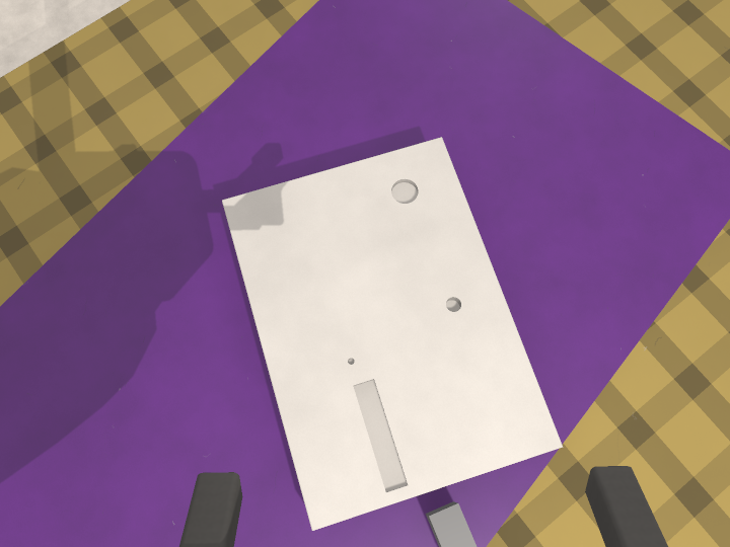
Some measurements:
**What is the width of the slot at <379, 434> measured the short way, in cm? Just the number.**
1.4

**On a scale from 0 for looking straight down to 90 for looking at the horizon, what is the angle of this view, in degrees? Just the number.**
17

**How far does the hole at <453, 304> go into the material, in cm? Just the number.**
0.8

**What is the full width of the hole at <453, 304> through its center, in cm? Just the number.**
1.0

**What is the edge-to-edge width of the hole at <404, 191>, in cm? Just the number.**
1.8

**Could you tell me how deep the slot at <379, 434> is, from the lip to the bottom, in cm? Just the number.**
0.4

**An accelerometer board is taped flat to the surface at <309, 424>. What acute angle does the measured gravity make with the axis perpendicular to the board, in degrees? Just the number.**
0

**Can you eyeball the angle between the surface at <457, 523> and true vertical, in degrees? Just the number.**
90

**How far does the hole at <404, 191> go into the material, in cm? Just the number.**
0.5

